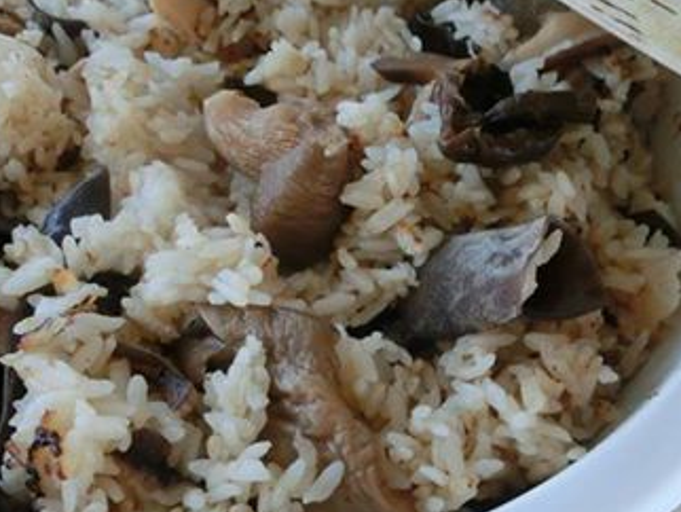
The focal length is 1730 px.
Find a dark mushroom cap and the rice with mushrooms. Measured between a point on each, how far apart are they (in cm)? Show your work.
Dark mushroom cap: at (502, 282), depth ≈ 32.5 cm
Rice with mushrooms: at (225, 259), depth ≈ 33.2 cm
Difference across the image ≈ 5.3 cm
Depth difference = 33.2 − 32.5 = 0.7 cm
Distance = √(difference across the image² + depth difference²) = √(5.3² + 0.7²) = 5.3 cm
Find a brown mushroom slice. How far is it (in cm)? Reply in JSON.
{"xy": [324, 428], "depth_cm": 31.9}
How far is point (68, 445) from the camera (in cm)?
31.0
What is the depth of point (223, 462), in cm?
32.0
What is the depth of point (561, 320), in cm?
33.8
